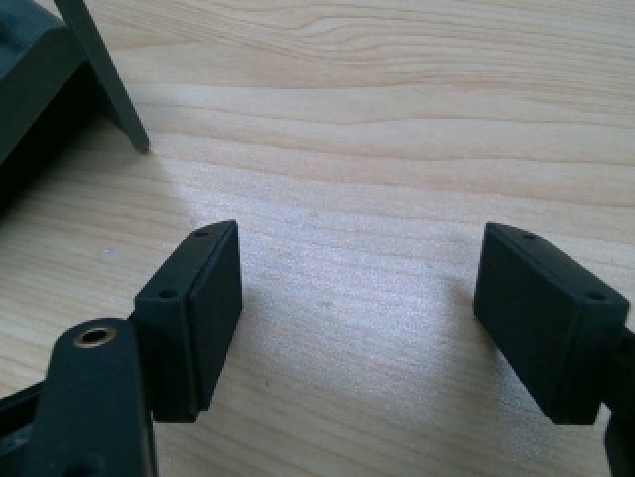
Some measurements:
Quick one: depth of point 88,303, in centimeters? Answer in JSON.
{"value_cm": 11}
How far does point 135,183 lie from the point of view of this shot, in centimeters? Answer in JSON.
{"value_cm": 12}
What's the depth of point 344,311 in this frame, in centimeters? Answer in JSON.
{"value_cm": 11}
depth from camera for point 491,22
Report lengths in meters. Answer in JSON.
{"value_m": 0.16}
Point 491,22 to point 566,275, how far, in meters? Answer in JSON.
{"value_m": 0.13}
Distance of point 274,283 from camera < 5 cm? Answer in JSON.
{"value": false}
